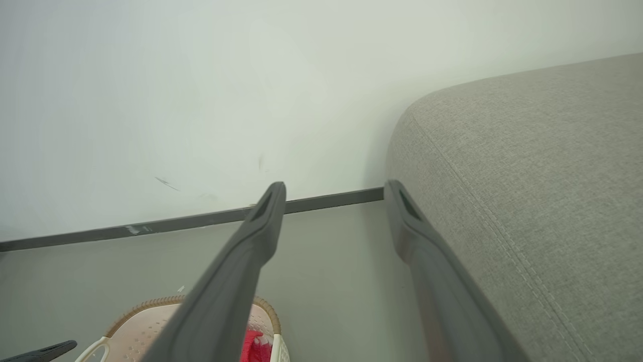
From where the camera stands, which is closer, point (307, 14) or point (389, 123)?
point (307, 14)

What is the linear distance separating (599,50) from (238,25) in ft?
2.098

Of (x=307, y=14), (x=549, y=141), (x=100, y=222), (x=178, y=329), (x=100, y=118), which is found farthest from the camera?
(x=100, y=222)

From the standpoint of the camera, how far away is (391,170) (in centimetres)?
40.5

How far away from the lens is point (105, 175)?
23.44 inches

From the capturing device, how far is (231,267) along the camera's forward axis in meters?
0.070

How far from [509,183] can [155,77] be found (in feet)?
1.839

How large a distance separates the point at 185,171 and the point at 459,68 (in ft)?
2.063

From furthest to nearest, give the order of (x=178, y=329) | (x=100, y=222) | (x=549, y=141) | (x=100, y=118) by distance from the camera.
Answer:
(x=100, y=222) > (x=100, y=118) > (x=549, y=141) > (x=178, y=329)

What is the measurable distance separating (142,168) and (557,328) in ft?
2.421

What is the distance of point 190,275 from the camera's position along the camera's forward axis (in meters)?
0.599

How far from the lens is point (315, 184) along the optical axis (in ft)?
2.083

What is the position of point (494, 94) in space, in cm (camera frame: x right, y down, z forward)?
(20.9, -10.4, 30.2)

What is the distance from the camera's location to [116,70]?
1.441 ft

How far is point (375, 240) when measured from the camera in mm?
585

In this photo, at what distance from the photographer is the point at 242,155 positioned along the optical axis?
571mm

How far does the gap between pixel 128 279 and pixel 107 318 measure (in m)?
0.098

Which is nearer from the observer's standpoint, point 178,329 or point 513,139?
point 178,329

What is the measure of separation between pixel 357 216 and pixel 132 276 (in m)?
0.608

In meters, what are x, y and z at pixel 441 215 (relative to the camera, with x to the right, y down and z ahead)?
(0.123, 0.039, 0.258)

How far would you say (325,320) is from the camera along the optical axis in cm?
47.3

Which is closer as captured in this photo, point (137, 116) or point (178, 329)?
point (178, 329)

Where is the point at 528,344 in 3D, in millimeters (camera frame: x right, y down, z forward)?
(133, 108, 155)
